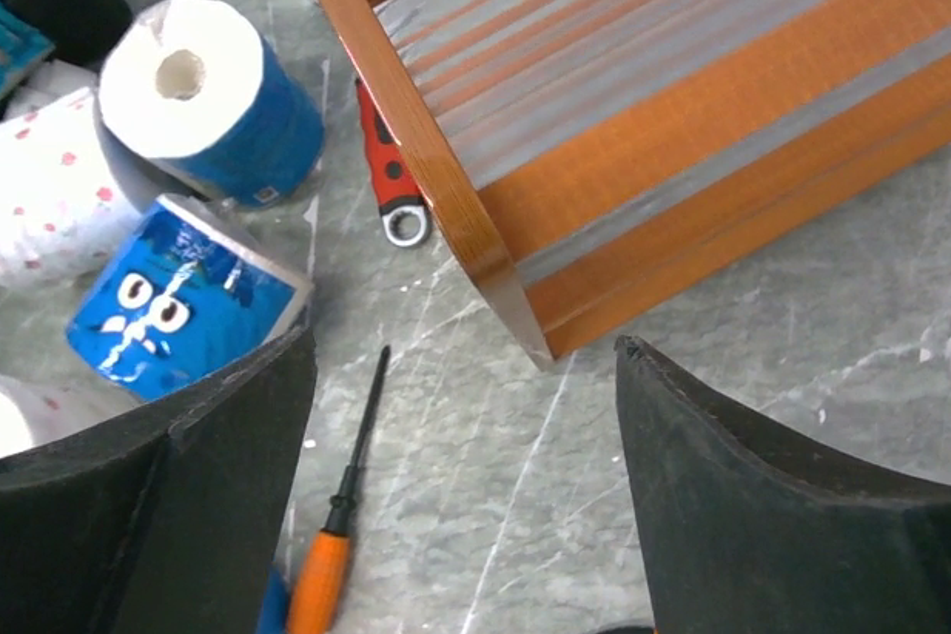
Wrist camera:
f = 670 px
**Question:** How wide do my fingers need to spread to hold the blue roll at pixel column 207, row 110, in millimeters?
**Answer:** roughly 101mm

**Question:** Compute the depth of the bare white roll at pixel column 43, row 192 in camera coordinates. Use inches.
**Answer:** roughly 16.0in

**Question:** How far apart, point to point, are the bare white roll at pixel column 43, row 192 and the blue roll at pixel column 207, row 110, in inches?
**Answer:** roughly 4.5in

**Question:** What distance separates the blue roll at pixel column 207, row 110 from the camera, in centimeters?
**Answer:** roughly 40.3cm

